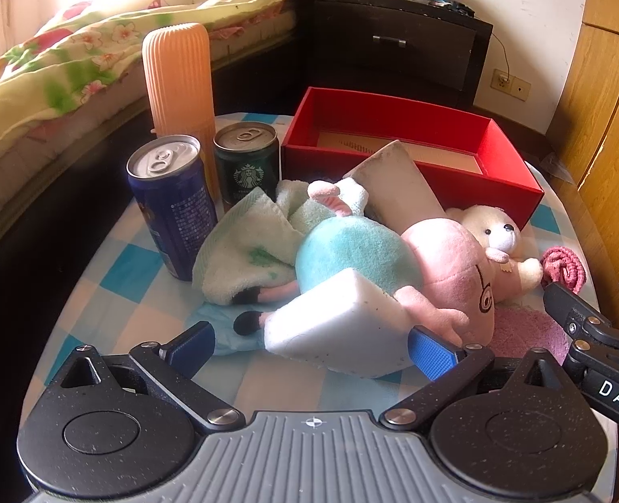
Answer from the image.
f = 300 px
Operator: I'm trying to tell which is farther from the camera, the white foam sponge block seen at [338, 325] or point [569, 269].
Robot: point [569, 269]
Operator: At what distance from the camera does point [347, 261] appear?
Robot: approx. 162 millimeters
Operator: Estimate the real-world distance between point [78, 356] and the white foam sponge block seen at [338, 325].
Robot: approx. 101 millimeters
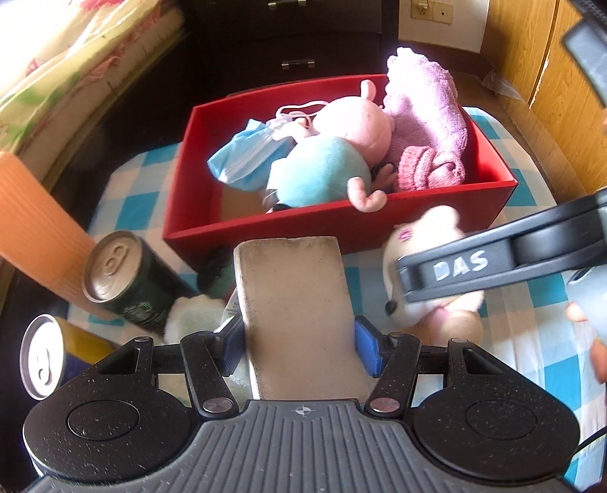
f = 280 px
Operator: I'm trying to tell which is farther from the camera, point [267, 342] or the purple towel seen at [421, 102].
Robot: the purple towel seen at [421, 102]
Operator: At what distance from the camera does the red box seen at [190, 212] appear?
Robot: approx. 221 millimeters
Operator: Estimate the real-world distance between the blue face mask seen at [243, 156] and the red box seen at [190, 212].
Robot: approx. 65 millimeters
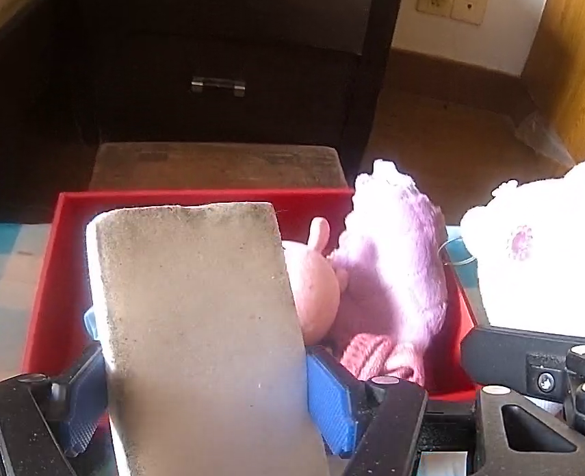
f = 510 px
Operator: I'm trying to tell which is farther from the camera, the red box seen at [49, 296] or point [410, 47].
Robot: point [410, 47]
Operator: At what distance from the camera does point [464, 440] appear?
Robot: approx. 92 millimeters
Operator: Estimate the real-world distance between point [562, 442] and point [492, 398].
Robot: approx. 19 millimeters
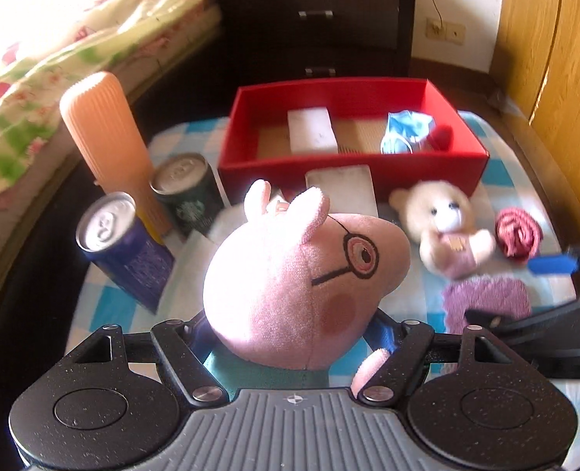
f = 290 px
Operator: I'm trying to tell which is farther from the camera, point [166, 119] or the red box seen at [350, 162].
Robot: point [166, 119]
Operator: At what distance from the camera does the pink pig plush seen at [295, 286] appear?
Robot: approx. 93 millimeters
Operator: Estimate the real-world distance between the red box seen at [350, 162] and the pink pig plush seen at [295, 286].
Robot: approx. 187 millimeters
